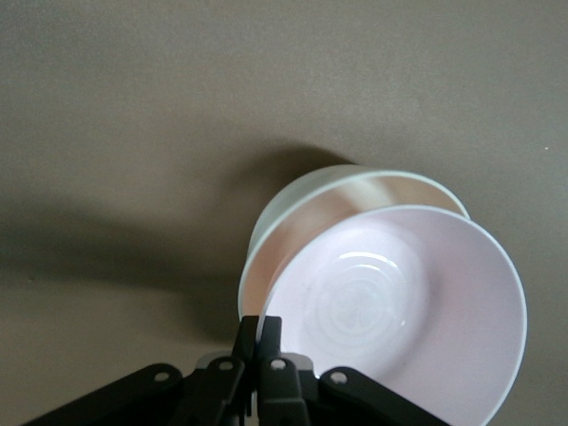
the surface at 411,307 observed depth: 18.5 centimetres
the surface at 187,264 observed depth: 19.6 centimetres
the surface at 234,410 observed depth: 10.2 centimetres
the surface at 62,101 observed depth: 15.6 centimetres
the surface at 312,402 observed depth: 10.8 centimetres
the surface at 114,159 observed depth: 16.9 centimetres
